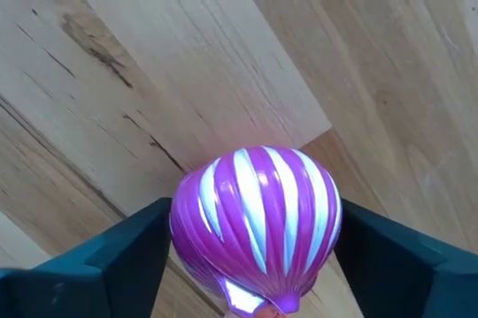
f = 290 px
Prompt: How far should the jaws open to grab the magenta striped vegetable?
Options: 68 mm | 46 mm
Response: 46 mm

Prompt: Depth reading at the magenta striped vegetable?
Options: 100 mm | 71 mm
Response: 71 mm

